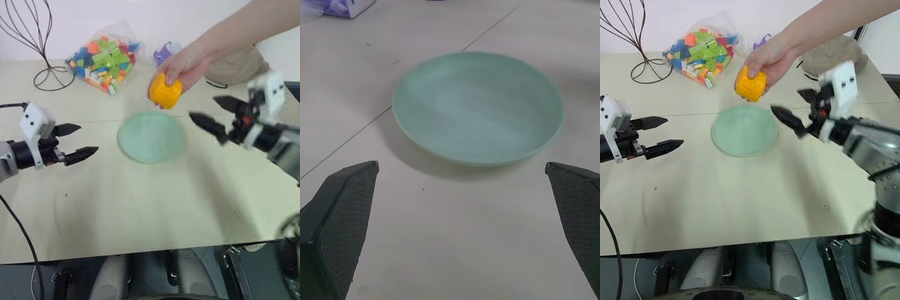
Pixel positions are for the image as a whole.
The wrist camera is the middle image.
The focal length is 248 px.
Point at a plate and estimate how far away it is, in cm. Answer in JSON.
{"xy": [478, 107], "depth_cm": 30.4}
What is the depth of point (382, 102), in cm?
32.3
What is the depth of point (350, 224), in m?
0.07
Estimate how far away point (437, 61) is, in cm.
34.8
